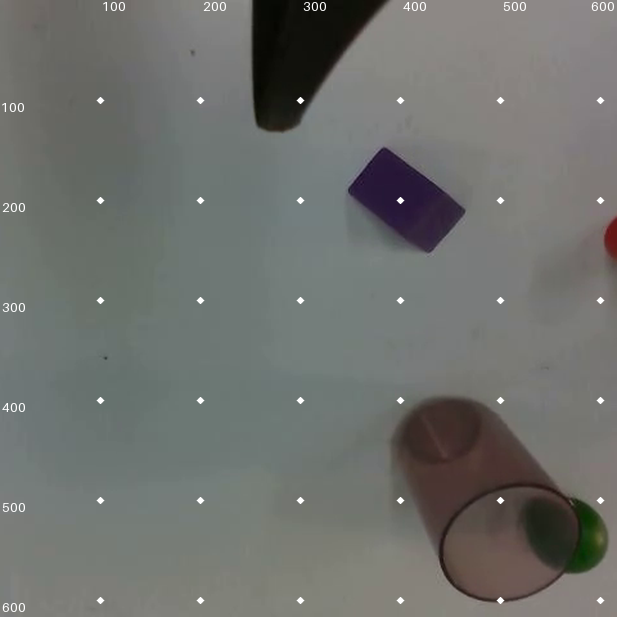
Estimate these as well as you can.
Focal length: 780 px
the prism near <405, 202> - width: 2.9 centimetres
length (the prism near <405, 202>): 5.6 centimetres
